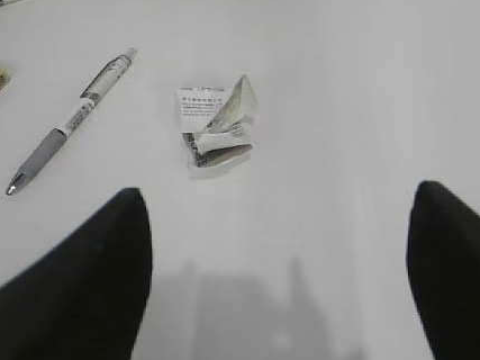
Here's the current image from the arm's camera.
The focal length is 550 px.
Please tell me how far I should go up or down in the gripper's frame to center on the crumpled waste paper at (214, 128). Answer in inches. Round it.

Move 4 inches down.

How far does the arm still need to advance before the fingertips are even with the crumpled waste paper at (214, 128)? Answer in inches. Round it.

10 inches in the pointing direction.

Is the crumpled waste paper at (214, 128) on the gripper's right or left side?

I'm going with left.

